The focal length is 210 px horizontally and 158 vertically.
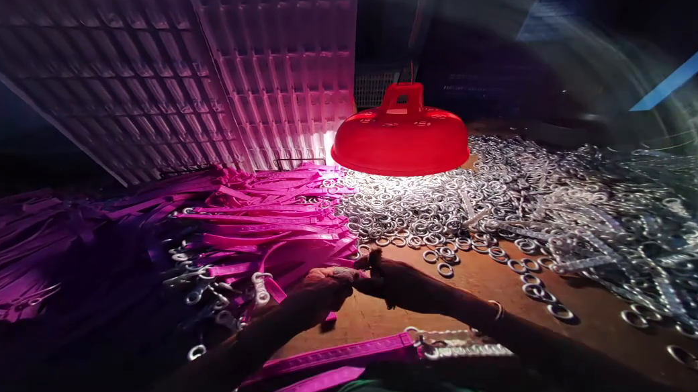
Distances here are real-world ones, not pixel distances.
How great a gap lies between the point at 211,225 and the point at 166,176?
35.1 centimetres

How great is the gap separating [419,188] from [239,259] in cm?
44.9

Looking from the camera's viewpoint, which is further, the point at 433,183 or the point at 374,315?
the point at 433,183

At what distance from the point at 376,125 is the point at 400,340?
1.434ft

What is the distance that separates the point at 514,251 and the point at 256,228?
52.6 cm

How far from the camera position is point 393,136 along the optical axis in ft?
1.150

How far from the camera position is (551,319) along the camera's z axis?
1.159 ft

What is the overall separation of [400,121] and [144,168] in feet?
2.230

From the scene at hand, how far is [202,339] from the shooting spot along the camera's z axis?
0.297 metres

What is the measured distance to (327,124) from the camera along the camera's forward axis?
53.8 cm

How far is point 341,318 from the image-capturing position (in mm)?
340

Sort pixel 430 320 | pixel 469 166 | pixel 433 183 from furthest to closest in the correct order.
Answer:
pixel 469 166 > pixel 433 183 > pixel 430 320

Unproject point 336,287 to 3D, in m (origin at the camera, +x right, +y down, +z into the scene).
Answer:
(-0.016, 0.154, 0.262)

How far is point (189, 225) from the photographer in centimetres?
41.0

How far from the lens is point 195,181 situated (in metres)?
0.553

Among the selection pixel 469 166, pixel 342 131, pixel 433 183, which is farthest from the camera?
pixel 469 166

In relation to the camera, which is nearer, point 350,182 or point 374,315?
point 374,315

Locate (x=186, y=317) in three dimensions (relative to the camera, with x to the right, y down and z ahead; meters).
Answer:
(-0.255, 0.254, 0.306)

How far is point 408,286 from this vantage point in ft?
0.815

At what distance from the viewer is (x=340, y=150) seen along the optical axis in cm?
40.9

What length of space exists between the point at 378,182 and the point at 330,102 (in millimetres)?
290

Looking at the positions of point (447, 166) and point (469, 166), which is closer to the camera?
point (447, 166)

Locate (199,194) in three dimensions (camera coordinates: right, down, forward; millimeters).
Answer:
(-428, -6, 563)
